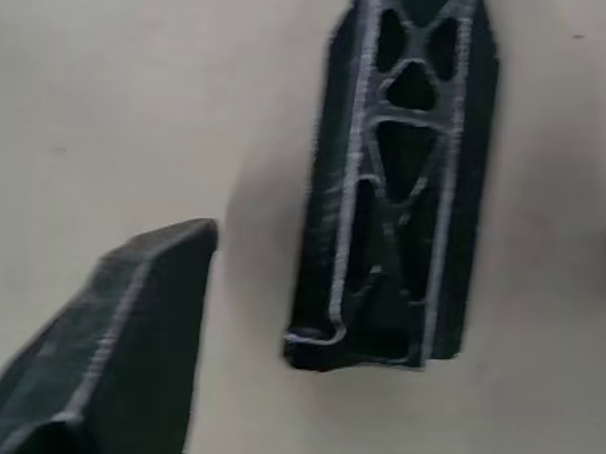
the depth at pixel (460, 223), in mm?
About 87 mm.
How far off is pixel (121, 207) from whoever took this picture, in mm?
About 117 mm.
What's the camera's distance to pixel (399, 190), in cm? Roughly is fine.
About 9 cm.
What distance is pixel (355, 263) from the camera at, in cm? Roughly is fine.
About 9 cm.
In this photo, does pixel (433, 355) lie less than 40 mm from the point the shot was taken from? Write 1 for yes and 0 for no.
0
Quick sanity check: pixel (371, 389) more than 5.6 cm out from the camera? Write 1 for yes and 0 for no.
1
